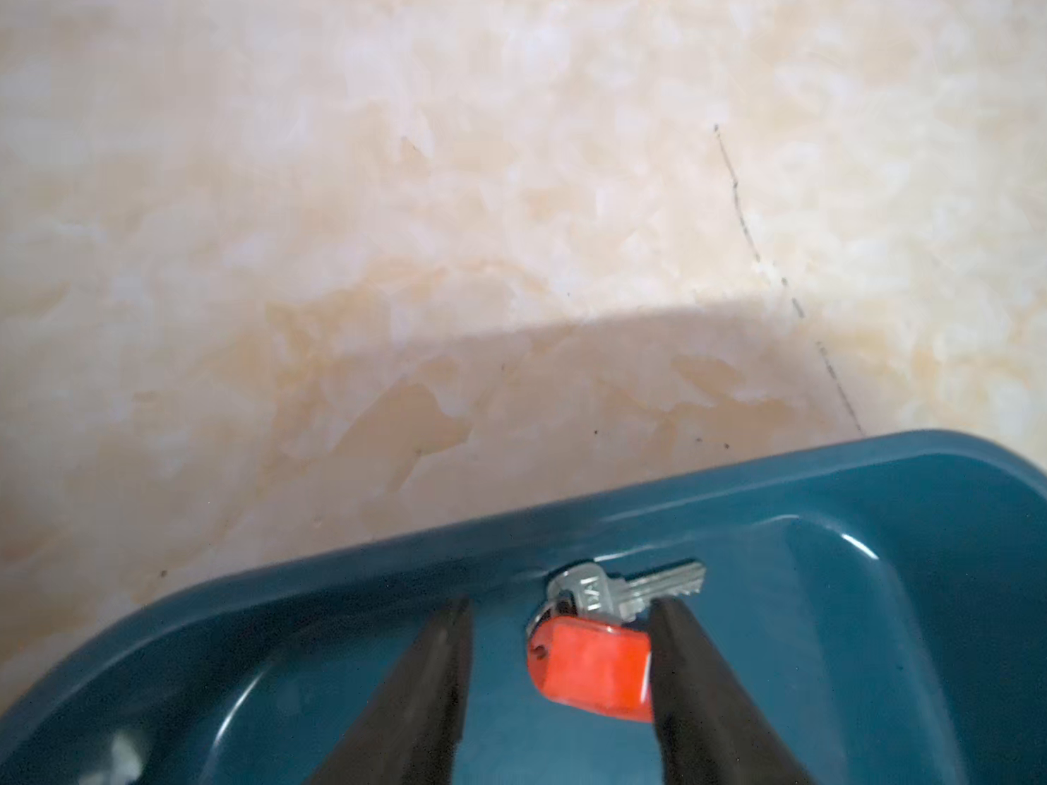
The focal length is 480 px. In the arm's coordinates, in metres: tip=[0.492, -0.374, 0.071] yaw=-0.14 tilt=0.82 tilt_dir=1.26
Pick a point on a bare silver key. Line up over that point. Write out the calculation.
Bare silver key: pixel (611, 598)
Spot straight below the gripper: (523, 594)
Offset right in the image: about 0.028 m
Offset up in the image: about -0.001 m
Image right, in the arm's axes = (cos(yaw), sin(yaw)) = (cos(-0.14), sin(-0.14)) = (0.990, -0.140)
Image up, in the arm's axes = (-sin(yaw), cos(yaw)) = (0.140, 0.990)
Move = offset right * image right + offset up * image up = 0.028 * (0.990, -0.140) + (-0.001) * (0.140, 0.990) = (0.028, -0.005) m
Goal = tip + move = (0.492, -0.374) + (0.028, -0.005) = (0.520, -0.379) m
Distance to move = sqrt(0.028^2 + (-0.005)^2) = 0.028 m
Lined up before the move (within 0.02 m)? 0.028 >= 0.02, so no
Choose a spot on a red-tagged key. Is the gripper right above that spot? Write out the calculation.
Red-tagged key: pixel (587, 656)
Spot straight below the gripper: (523, 594)
Offset right in the image: about 0.018 m
Offset up in the image: about -0.015 m
Image right, in the arm's axes = (cos(yaw), sin(yaw)) = (cos(-0.14), sin(-0.14)) = (0.990, -0.140)
Image up, in the arm's axes = (-sin(yaw), cos(yaw)) = (0.140, 0.990)
Move = offset right * image right + offset up * image up = 0.018 * (0.990, -0.140) + (-0.015) * (0.140, 0.990) = (0.016, -0.017) m
Goal = tip + move = (0.492, -0.374) + (0.016, -0.017) = (0.508, -0.391) m
Distance to move = sqrt(0.016^2 + (-0.017)^2) = 0.023 m
Lined up (within 0.02 m)? 0.023 >= 0.02, so no
